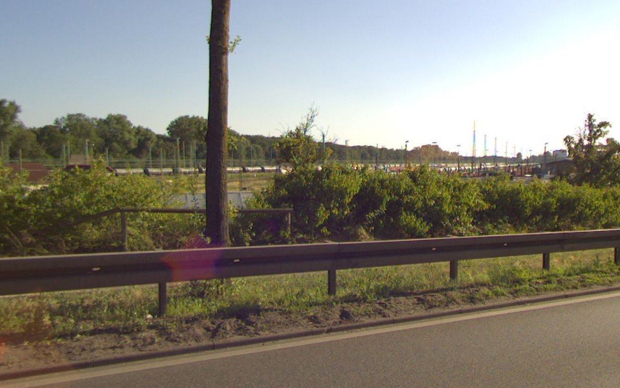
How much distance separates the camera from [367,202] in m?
12.2

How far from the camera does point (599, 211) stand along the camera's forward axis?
15.4 m

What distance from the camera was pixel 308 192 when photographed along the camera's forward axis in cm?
1145

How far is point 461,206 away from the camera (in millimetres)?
12885

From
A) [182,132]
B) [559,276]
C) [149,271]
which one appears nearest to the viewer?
[149,271]

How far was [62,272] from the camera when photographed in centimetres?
477

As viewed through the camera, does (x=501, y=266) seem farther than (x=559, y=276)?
Yes

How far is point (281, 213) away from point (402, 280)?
3.91 m

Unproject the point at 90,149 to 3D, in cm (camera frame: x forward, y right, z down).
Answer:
(900, -364, -72)

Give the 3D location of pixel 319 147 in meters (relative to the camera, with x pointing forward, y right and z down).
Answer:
(17.27, 0.34, -1.49)

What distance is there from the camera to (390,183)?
471 inches

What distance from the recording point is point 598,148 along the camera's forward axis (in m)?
19.7

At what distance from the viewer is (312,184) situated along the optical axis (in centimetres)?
1161

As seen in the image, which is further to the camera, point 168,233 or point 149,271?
point 168,233

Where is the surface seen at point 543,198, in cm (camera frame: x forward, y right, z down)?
(1417, 647, 12)

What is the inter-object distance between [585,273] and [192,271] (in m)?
6.04

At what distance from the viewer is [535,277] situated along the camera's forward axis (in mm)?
7397

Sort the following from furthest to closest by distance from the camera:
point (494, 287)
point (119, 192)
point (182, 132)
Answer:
point (119, 192)
point (494, 287)
point (182, 132)

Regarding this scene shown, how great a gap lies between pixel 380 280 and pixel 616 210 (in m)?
12.2

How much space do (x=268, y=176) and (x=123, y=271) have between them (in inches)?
527

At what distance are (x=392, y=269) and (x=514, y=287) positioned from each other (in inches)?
65.8

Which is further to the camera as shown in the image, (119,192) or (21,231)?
(119,192)

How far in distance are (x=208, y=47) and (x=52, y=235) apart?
170 inches
